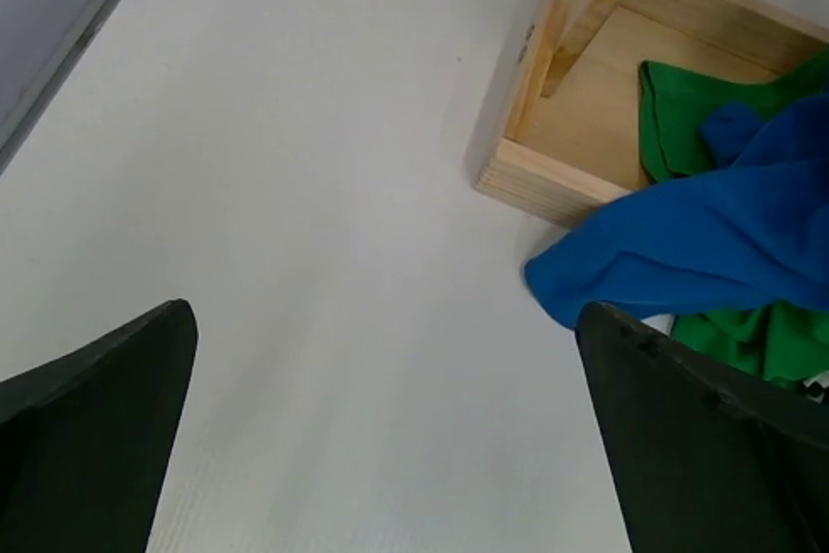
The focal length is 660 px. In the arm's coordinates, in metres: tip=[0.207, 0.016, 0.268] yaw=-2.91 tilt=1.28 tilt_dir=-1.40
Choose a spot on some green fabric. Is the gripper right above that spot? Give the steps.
Green fabric: pixel (786, 343)
Going straight down, the gripper lands at: (313, 445)
Gap right in the picture: about 0.296 m
Gap up in the picture: about 0.065 m
Picture right, in the arm's axes = (cos(yaw), sin(yaw)) = (cos(-2.91), sin(-2.91)) = (-0.973, -0.230)
Picture up, in the arm's axes = (-sin(yaw), cos(yaw)) = (0.230, -0.973)
Move = gap right * picture right + gap up * picture up = 0.296 * (-0.973, -0.230) + 0.065 * (0.230, -0.973) = (-0.273, -0.131) m
Target = tip + move = (0.207, 0.016) + (-0.273, -0.131) = (-0.066, -0.115) m
Distance to move = sqrt((-0.273)^2 + (-0.131)^2) = 0.303 m
Lined up (within 0.02 m)? 0.303 >= 0.02, so no
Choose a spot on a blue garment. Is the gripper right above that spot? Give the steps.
Blue garment: pixel (819, 216)
Going straight down, the gripper lands at: (313, 445)
Gap right in the picture: about 0.283 m
Gap up in the picture: about 0.125 m
Picture right, in the arm's axes = (cos(yaw), sin(yaw)) = (cos(-2.91), sin(-2.91)) = (-0.973, -0.230)
Picture up, in the arm's axes = (-sin(yaw), cos(yaw)) = (0.230, -0.973)
Move = gap right * picture right + gap up * picture up = 0.283 * (-0.973, -0.230) + 0.125 * (0.230, -0.973) = (-0.247, -0.187) m
Target = tip + move = (0.207, 0.016) + (-0.247, -0.187) = (-0.040, -0.171) m
Distance to move = sqrt((-0.247)^2 + (-0.187)^2) = 0.310 m
Lined up (within 0.02 m)? 0.310 >= 0.02, so no
